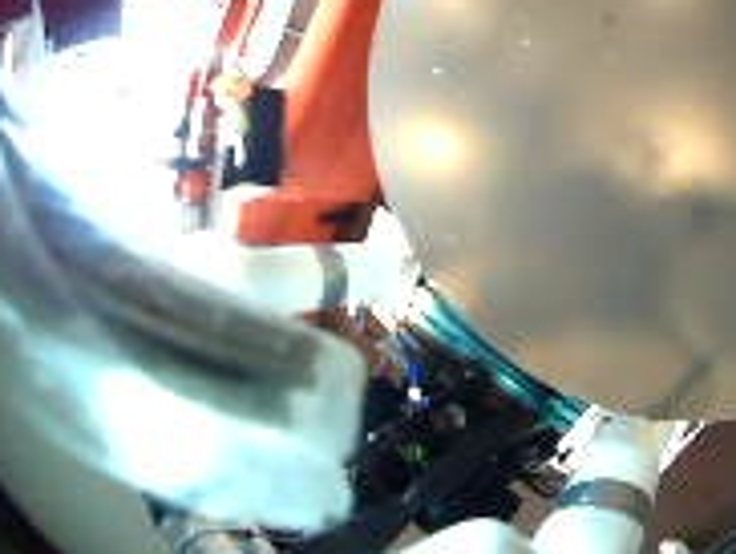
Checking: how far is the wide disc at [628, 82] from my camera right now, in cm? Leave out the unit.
16.8
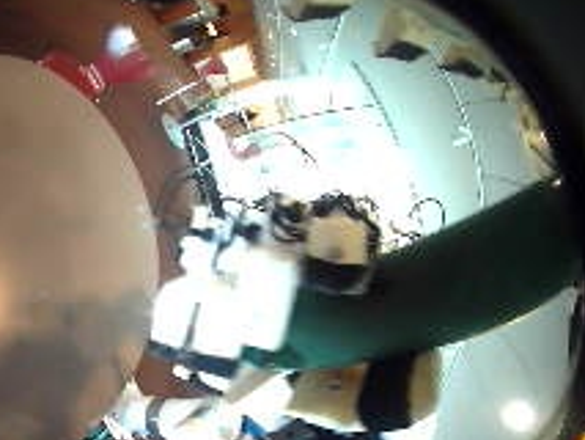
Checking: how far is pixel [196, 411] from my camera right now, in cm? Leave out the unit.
22.1
